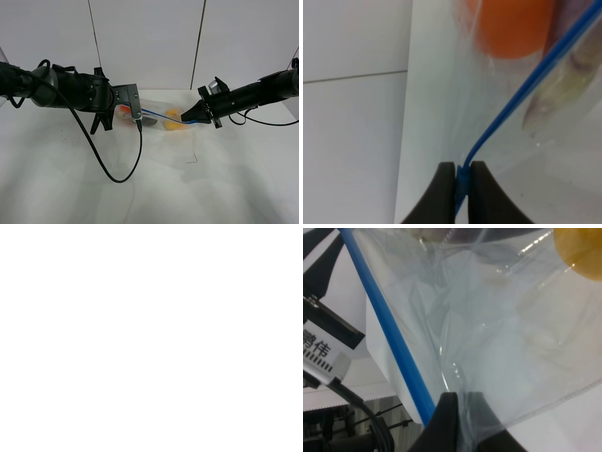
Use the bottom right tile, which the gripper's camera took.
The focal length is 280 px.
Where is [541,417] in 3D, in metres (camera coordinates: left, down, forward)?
(-0.081, 0.072, 0.265)

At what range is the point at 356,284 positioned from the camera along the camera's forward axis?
0.790m

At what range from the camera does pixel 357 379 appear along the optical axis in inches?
50.81

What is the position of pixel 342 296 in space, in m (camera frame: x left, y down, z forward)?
(0.304, -0.121, 0.790)

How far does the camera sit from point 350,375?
126.1 centimetres

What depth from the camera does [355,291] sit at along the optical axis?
0.800 meters

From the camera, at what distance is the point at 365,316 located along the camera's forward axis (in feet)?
2.792

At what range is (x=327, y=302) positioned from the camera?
781mm

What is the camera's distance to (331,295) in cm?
77.4

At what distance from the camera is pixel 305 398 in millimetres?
1296

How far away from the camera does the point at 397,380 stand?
62.4 centimetres

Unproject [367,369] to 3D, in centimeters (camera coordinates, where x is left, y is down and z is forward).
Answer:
(38.6, 13.0, 128.7)
